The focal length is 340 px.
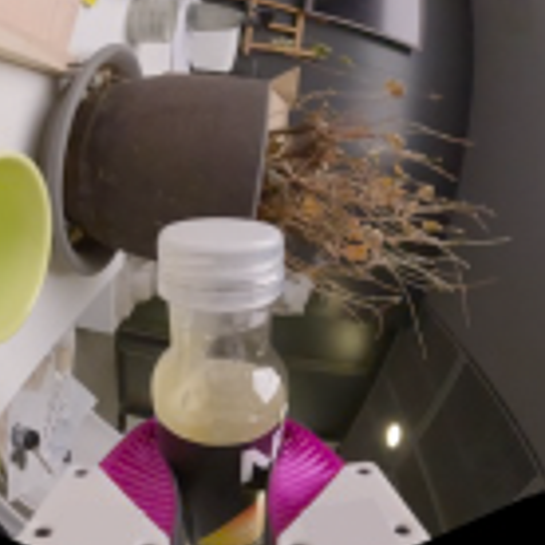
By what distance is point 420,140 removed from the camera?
239.8 centimetres

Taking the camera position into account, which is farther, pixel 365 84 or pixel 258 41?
pixel 365 84

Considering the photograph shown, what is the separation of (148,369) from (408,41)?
379.4 centimetres

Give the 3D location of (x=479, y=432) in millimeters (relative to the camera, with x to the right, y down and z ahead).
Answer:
(1390, 995, 1734)

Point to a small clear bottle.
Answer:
(219,349)

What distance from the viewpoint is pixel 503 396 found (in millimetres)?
1668

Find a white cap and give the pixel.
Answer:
(223,254)

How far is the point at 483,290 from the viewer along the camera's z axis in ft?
6.883

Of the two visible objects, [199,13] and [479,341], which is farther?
[479,341]

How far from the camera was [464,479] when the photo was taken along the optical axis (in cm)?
167.7

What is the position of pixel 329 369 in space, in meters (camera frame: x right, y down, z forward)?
(0.603, 0.975, 3.404)

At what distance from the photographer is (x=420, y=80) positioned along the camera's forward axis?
86.56 inches

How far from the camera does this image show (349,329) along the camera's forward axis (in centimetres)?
321.9

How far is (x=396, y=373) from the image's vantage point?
3.031m

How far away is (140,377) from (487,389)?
125.21 inches

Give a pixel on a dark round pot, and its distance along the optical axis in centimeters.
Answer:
(167, 152), 27.0 centimeters

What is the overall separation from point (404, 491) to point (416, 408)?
28.37 inches

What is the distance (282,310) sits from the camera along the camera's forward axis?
2.298m

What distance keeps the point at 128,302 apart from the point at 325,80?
2068mm

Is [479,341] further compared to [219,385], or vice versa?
[479,341]
